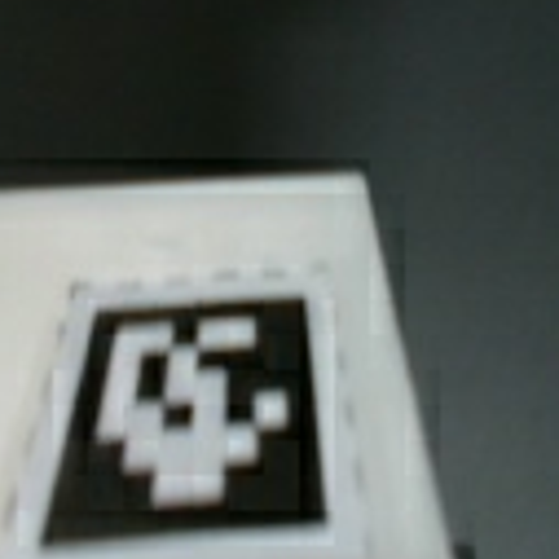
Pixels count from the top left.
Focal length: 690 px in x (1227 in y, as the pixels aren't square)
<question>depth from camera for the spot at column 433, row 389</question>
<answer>13.7 centimeters</answer>
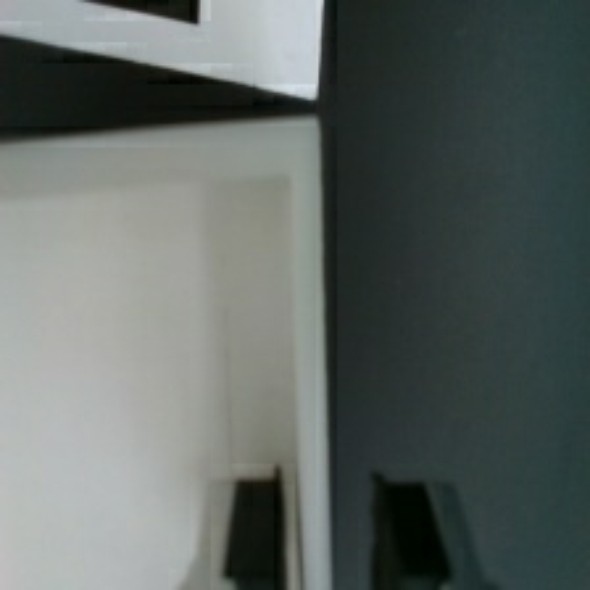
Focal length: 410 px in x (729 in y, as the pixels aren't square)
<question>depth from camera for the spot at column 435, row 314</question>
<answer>19.0 centimeters</answer>
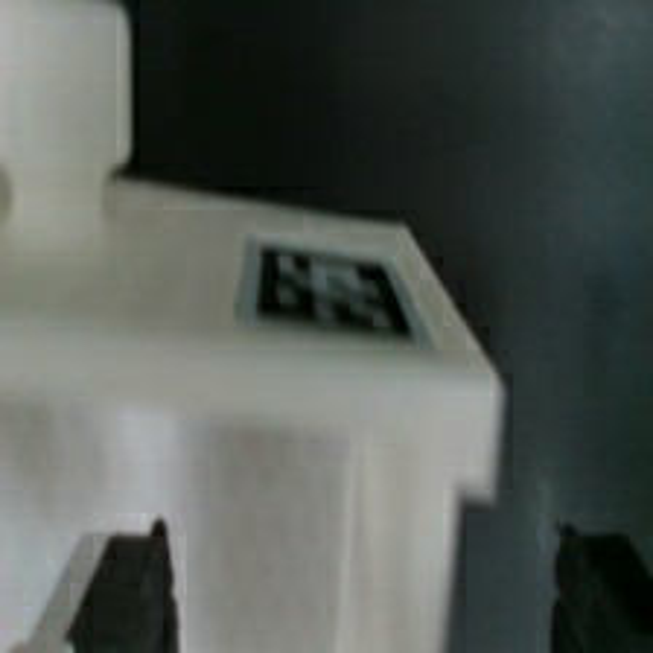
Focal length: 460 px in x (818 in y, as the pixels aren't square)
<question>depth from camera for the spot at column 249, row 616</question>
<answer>11.1 centimeters</answer>
